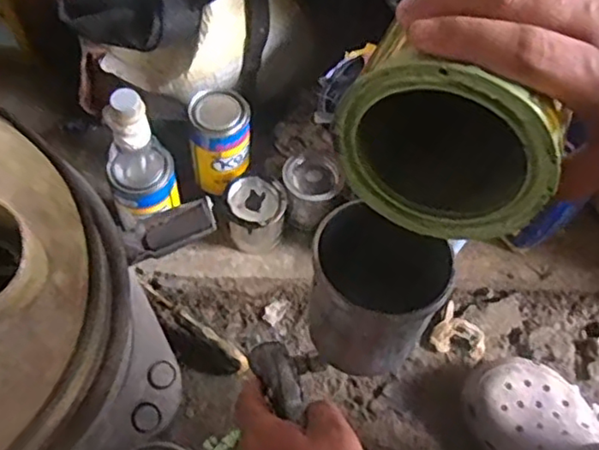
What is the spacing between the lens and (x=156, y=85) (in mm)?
746

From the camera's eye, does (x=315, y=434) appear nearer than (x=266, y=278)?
Yes

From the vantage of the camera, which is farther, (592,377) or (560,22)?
(592,377)

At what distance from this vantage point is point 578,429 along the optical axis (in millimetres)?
693

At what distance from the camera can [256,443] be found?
37.3cm

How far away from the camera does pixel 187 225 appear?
558 mm

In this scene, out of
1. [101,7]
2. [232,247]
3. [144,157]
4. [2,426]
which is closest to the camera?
[2,426]

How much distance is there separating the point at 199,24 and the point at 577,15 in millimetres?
490

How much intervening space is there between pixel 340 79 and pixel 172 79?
20.2 cm

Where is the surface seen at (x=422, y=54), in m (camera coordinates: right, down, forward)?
(0.053, -0.074, 0.271)

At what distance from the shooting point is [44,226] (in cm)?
35.7

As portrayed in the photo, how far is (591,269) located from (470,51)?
0.611 metres

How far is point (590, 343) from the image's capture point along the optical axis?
78.7 centimetres

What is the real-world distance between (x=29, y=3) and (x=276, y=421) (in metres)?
0.684

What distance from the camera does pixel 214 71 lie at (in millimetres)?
738

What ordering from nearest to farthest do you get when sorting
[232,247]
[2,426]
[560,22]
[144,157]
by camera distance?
[560,22] < [2,426] < [144,157] < [232,247]

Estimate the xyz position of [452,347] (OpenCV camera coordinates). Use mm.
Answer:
(181, 146, 766)

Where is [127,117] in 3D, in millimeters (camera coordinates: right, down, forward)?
(-158, -98, 555)

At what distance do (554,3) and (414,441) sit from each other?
57.1 centimetres

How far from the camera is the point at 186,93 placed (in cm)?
74.4

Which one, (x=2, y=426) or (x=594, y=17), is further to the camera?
(x=2, y=426)

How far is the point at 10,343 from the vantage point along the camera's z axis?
0.328m

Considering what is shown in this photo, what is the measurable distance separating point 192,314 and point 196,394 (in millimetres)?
95
